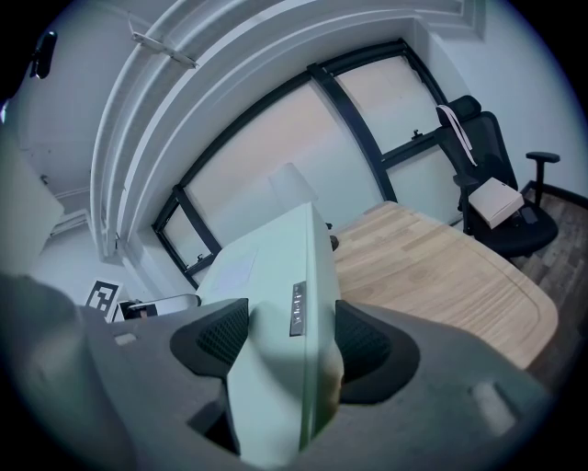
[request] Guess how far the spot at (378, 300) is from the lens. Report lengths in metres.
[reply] 0.246 m
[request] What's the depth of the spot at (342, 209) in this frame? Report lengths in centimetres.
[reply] 100.7 cm
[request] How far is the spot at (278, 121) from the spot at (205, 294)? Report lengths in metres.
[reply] 1.149 m
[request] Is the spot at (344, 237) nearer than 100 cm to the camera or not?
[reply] yes
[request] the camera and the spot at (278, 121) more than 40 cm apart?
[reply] yes
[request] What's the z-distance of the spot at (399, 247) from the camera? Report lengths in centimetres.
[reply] 33.1 cm
